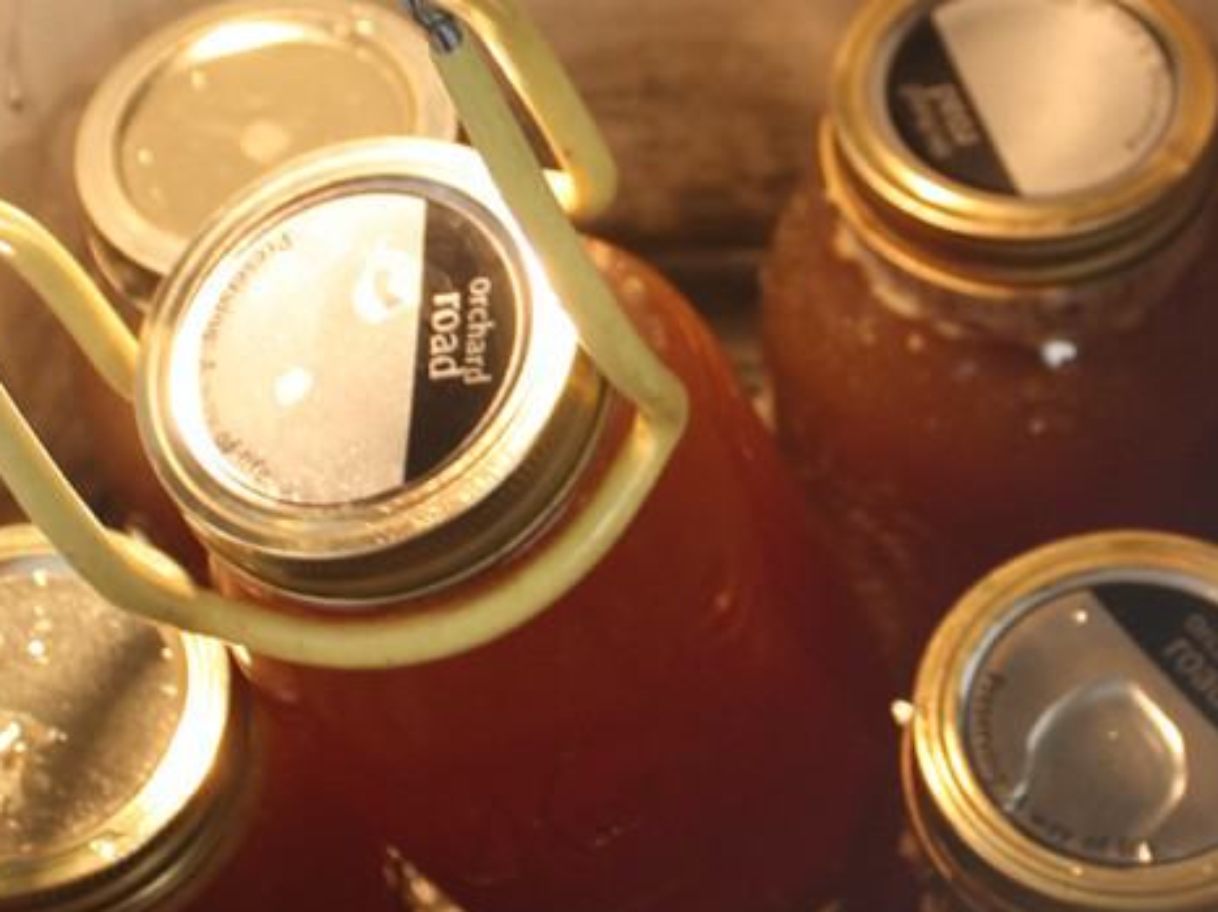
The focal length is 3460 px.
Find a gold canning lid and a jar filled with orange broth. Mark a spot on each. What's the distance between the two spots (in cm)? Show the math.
Gold canning lid: pixel (367, 380), depth: about 54.1 cm
Jar filled with orange broth: pixel (453, 479), depth: about 51.8 cm
Difference across the image: about 2.1 cm
Depth difference = 54.1 - 51.8 = 2.3 cm
Distance = sqrt(difference across the image^2 + depth difference^2) = sqrt(2.1^2 + 2.3^2) = 3.1 cm
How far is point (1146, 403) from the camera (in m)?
0.620
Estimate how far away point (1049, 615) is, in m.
0.570
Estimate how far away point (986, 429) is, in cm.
62.4
